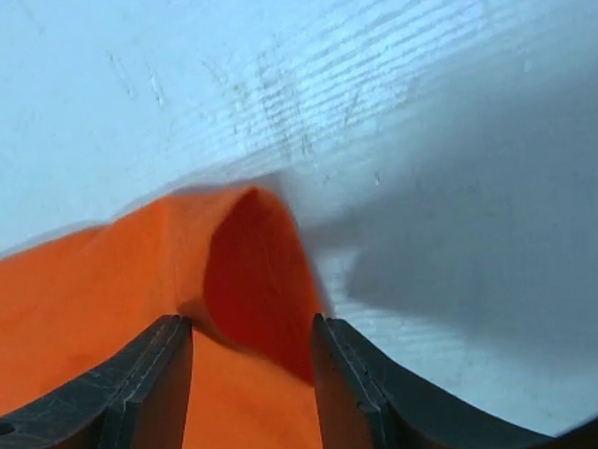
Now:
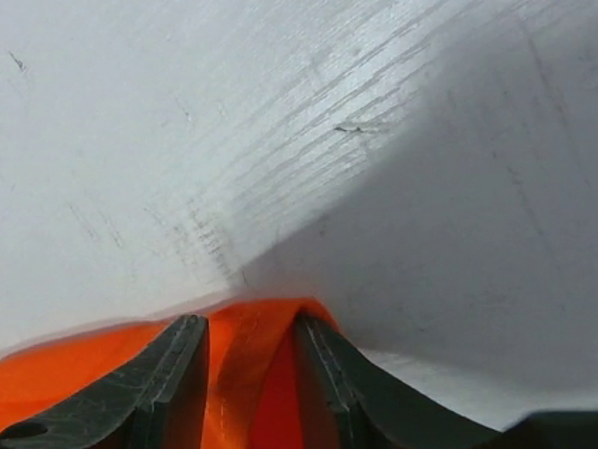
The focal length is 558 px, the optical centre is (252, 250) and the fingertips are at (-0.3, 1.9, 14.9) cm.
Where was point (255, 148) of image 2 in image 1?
out of view
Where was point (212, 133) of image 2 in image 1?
out of view
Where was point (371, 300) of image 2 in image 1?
[443, 178]
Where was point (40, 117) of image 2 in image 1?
out of view
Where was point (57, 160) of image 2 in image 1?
out of view
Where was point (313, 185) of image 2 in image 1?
[412, 44]
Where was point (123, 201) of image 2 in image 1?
[179, 52]
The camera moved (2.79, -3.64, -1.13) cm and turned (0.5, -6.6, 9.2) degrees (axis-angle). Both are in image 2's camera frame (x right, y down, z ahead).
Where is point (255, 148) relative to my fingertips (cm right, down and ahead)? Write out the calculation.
Match in image 1: out of view, so can't triangulate
Depth by eye ≈ 13.5 cm
Right of the camera = (x − centre x) × depth / focal length = (255 − 252) × 13.5 / 558 = 0.1 cm
Down from the camera = (y − centre y) × depth / focal length = (148 − 250) × 13.5 / 558 = -2.5 cm
Offset = (right, down, depth) − fingertips = (0.1, -2.5, 13.5) − (-0.3, 1.9, 14.9) = (0.4, -4.4, -1.4) cm
If I closed now, would that point be between the fingertips? no
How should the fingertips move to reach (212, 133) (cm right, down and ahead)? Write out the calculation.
Match in image 1: out of view, so can't triangulate
Depth by eye ≈ 14.0 cm
Right of the camera = (x − centre x) × depth / focal length = (212 − 252) × 14.0 / 558 = -1.0 cm
Down from the camera = (y − centre y) × depth / focal length = (133 − 250) × 14.0 / 558 = -2.9 cm
Offset = (right, down, depth) − fingertips = (-1.0, -2.9, 14.0) − (-0.3, 1.9, 14.9) = (-0.7, -4.8, -0.9) cm
If I closed now, would that point be between the fingertips? no
